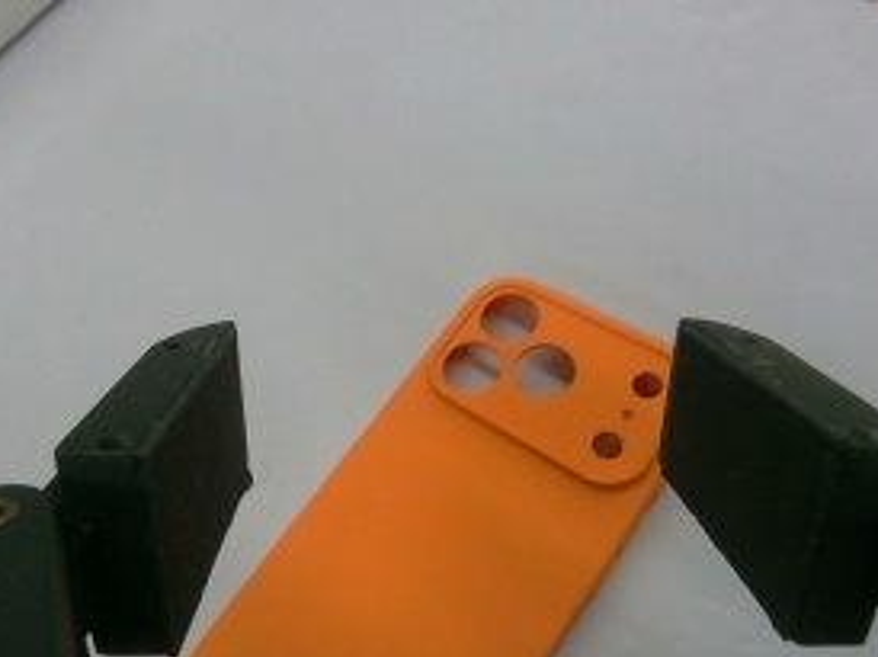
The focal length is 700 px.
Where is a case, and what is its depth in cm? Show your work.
Pixel: (450, 559)
Endpoints: (331, 476), (565, 633)
Size in pixels = √((565 - 331)² + (633 - 476)²) = 282 px
Actual size ≈ 7.4 cm
Distance = focal length · actual size / size in pixels = 700 · 7.4 / 282 = 18.4 cm
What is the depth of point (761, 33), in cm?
25.1
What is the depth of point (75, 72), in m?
0.337
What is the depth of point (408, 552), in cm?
18.3
